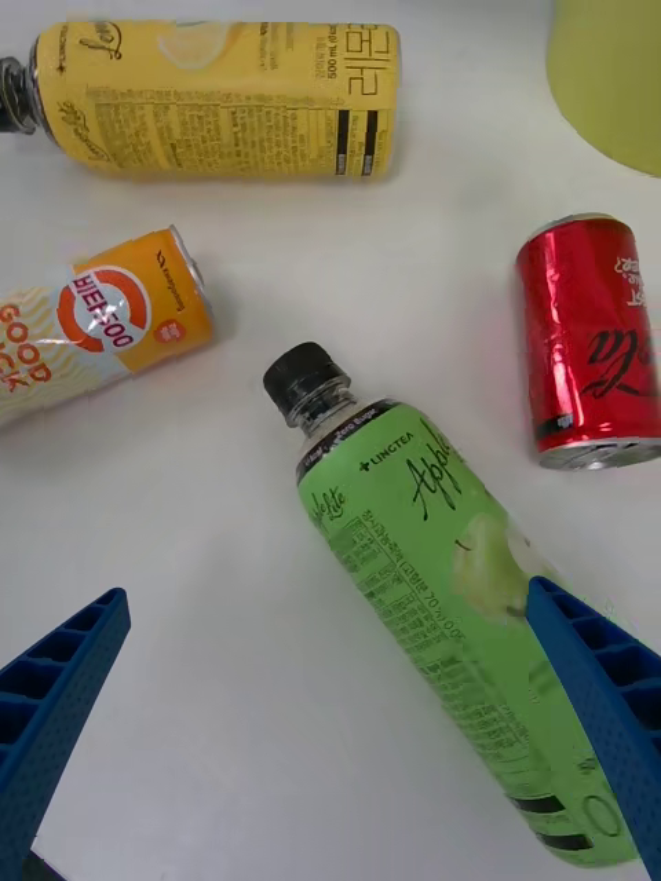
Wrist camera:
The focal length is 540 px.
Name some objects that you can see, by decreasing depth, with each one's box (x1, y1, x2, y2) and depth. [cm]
1. yellow bottle: [547, 0, 661, 175], 26.8 cm
2. yellow bottle: [0, 21, 399, 178], 23.8 cm
3. orange and white can: [0, 227, 212, 424], 21.8 cm
4. red soda can: [516, 215, 661, 469], 21.3 cm
5. green bottle: [264, 343, 636, 867], 18.2 cm

